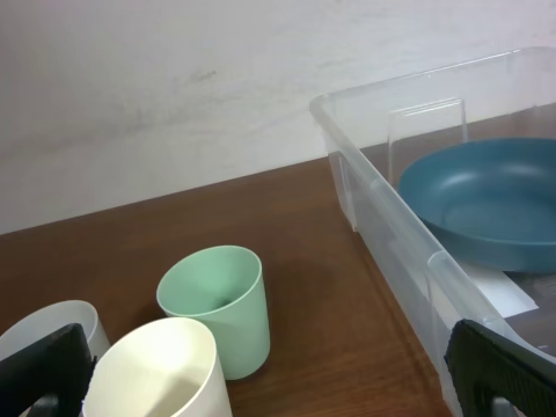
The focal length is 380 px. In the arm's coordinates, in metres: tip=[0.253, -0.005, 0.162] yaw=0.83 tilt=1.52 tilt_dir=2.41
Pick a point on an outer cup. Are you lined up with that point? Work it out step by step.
Outer cup: at (158, 378)
Going straight down, the gripper lands: below the picture
Gap right in the picture ≈ -0.104 m
Gap up in the picture ≈ 0.101 m
Picture right, in the arm's axes = (cos(yaw), sin(yaw)) = (cos(0.83), sin(0.83)) = (0.675, 0.738)
Picture up, in the arm's axes = (-sin(yaw), cos(yaw)) = (-0.738, 0.675)
Move = gap right × picture right + gap up × picture up = -0.104 × (0.675, 0.738) + 0.101 × (-0.738, 0.675) = (-0.145, -0.009) m
Target = tip + move = (0.253, -0.005) + (-0.145, -0.009) = (0.108, -0.014) m
Distance to move = √((-0.145)² + (-0.009)²) = 0.145 m
Lined up (within 0.02 m)? 0.145 ≥ 0.02, so no
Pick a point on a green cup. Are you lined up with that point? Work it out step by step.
Green cup: at (211, 285)
Going straight down, the gripper lands: below the picture
Gap right in the picture ≈ -0.077 m
Gap up in the picture ≈ 0.182 m
Picture right, in the arm's axes = (cos(yaw), sin(yaw)) = (cos(0.83), sin(0.83)) = (0.675, 0.738)
Picture up, in the arm's axes = (-sin(yaw), cos(yaw)) = (-0.738, 0.675)
Move = gap right × picture right + gap up × picture up = -0.077 × (0.675, 0.738) + 0.182 × (-0.738, 0.675) = (-0.186, 0.066) m
Target = tip + move = (0.253, -0.005) + (-0.186, 0.066) = (0.067, 0.061) m
Distance to move = √((-0.186)² + 0.066²) = 0.197 m
Lined up (within 0.02 m)? 0.197 ≥ 0.02, so no
